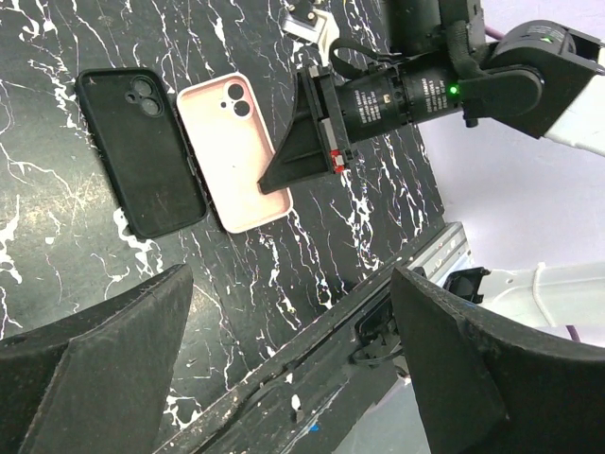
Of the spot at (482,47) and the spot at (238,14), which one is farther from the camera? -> the spot at (238,14)
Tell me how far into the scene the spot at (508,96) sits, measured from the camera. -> approximately 26.6 cm
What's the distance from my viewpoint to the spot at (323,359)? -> approximately 45.7 cm
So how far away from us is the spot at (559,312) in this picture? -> approximately 38.6 cm
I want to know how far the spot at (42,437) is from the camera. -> approximately 6.6 cm
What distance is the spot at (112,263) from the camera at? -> approximately 30.8 cm
